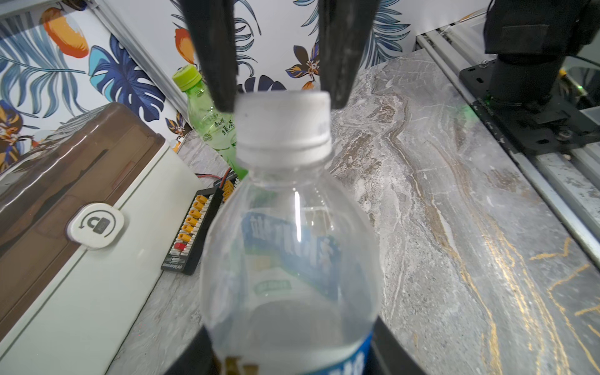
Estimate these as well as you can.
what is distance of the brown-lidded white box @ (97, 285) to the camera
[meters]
0.276m or so.
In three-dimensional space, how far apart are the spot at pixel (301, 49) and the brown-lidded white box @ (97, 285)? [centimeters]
They're about 61.7cm apart.
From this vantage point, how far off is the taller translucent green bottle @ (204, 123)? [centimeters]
It's 27.1cm away.
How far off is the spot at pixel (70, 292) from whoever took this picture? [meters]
Roughly 0.252m from the viewpoint.
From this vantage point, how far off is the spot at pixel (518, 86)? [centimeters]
27.2cm, roughly.
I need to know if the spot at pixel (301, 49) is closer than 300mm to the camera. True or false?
False
